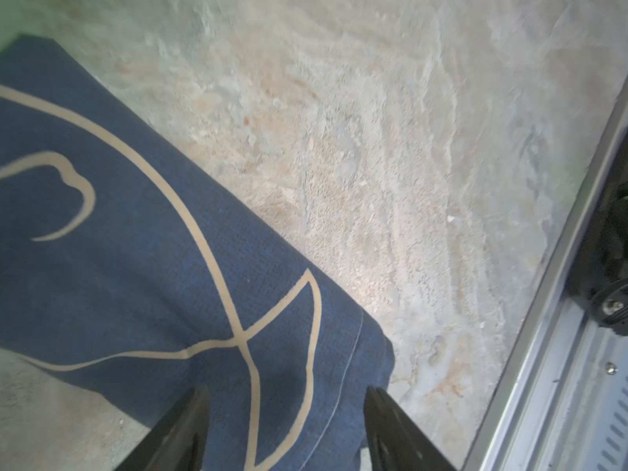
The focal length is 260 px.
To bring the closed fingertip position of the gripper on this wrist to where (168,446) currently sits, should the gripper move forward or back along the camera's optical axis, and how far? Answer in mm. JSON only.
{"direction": "back", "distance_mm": 29}

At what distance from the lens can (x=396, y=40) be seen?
0.216m

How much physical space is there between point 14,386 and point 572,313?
391mm

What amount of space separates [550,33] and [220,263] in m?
0.370

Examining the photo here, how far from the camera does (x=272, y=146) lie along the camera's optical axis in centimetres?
17.2

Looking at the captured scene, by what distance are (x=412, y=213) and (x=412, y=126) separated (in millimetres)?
64

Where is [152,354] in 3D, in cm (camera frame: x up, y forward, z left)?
(-5.7, 12.7, 8.3)

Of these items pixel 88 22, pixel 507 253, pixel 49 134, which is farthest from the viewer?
pixel 507 253

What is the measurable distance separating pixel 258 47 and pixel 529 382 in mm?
312

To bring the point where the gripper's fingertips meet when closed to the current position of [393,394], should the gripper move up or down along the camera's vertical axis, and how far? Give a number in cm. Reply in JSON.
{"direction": "down", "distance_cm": 4.9}

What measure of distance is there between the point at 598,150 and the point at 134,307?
41.7 centimetres

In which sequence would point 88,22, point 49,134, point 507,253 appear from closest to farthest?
point 49,134
point 88,22
point 507,253

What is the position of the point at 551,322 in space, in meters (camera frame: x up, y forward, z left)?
(-0.069, 0.238, -0.198)

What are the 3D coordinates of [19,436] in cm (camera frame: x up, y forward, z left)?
(-9.1, 11.3, 14.3)

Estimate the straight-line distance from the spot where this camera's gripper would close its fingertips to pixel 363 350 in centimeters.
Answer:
8.4

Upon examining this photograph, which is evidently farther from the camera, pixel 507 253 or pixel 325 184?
pixel 507 253

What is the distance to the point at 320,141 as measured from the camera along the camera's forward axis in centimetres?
18.4

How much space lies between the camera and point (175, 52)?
15.7cm

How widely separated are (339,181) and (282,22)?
110 millimetres

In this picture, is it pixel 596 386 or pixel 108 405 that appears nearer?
pixel 108 405

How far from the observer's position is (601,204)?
271 mm

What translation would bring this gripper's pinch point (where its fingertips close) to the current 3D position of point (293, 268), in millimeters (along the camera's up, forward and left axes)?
(34, 59, 5)

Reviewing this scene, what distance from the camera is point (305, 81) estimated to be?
185 mm

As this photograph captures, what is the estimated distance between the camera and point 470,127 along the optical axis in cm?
23.3

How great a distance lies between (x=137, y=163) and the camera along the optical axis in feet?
0.424

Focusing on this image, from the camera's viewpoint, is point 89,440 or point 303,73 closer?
point 89,440

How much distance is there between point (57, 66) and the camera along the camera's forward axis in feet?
0.431
